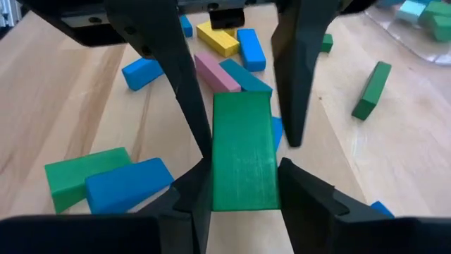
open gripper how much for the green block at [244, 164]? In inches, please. 1.1 inches
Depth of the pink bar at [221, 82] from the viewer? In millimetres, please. 234 millimetres
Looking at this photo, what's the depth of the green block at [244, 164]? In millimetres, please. 101 millimetres
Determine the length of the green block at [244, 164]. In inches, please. 2.3 inches
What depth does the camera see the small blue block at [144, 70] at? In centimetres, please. 25.6 centimetres
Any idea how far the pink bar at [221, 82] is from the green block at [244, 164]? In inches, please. 5.8 inches
